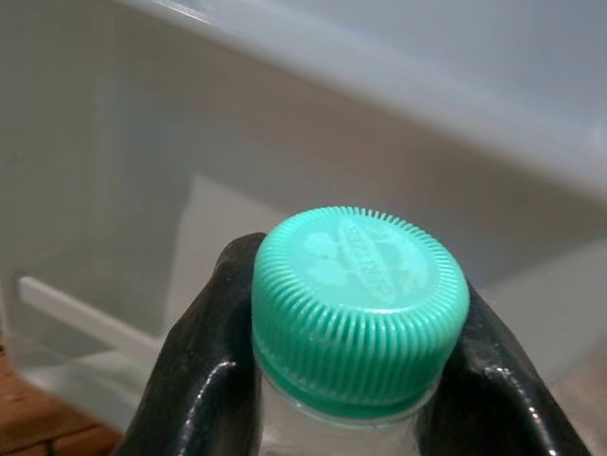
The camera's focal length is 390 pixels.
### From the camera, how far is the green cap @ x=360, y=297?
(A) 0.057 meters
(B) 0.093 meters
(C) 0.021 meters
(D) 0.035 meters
(A)

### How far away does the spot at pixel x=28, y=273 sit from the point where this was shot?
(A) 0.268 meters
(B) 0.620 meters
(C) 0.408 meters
(A)

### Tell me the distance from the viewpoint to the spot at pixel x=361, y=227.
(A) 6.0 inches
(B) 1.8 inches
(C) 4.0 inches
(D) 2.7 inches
(D)

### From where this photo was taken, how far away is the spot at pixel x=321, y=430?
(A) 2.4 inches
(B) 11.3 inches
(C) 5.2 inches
(A)

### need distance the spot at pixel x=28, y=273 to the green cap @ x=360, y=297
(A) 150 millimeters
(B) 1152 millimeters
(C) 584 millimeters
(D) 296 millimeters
(D)

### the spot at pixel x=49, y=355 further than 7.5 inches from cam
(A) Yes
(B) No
(A)

